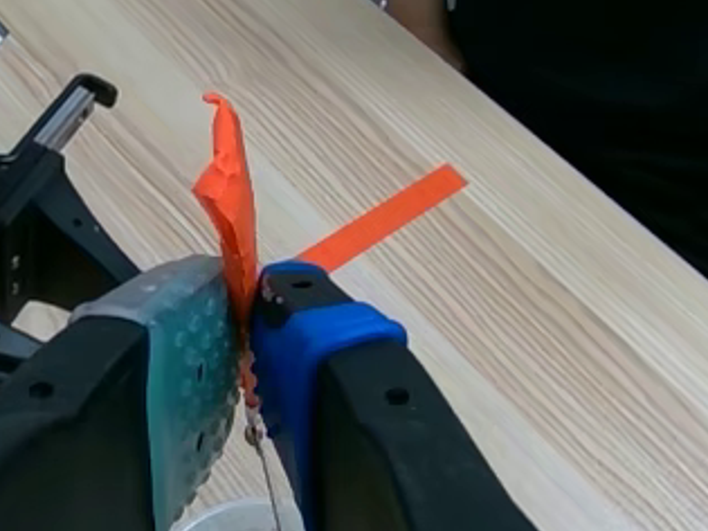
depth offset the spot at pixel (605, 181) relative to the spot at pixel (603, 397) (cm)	21.2
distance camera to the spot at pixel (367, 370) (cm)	9.6
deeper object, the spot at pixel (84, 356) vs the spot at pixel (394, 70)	spot at pixel (394, 70)
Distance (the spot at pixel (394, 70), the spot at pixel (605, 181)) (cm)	20.2
